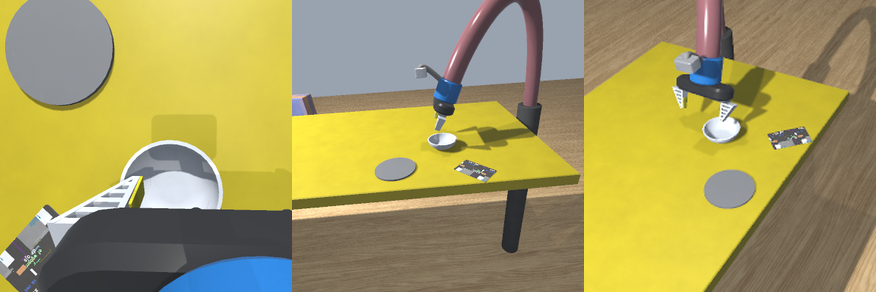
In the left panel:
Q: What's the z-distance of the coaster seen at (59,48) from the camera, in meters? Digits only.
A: 0.210
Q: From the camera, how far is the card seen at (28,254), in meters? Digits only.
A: 0.232
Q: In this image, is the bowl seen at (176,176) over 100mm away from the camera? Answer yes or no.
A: Yes.
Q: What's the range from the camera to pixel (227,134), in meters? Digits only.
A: 0.177
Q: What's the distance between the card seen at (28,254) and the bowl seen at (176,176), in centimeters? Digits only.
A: 16.4
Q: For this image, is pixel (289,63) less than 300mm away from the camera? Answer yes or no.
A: Yes.
